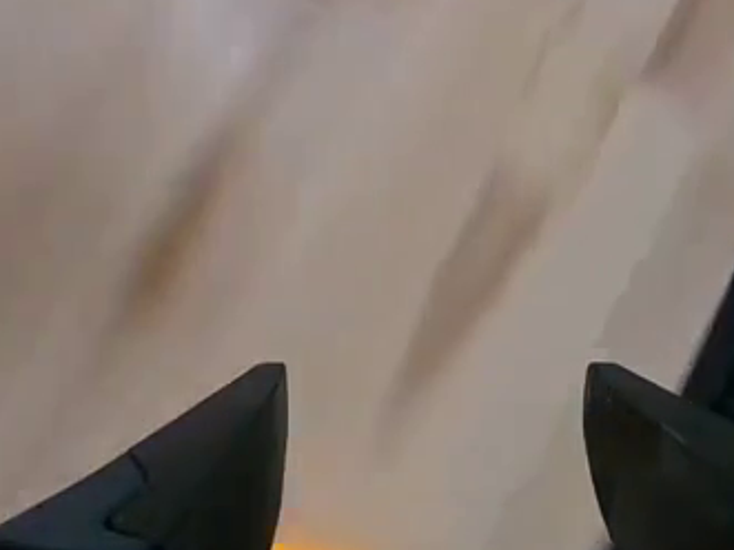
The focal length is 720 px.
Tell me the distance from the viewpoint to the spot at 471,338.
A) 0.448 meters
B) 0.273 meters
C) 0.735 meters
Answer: B
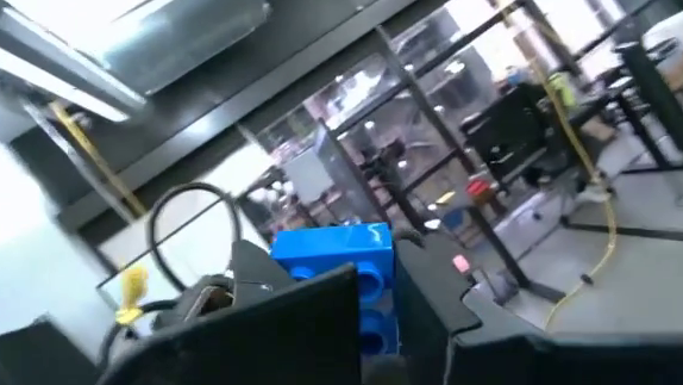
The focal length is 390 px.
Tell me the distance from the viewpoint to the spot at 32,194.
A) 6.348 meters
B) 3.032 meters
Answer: B
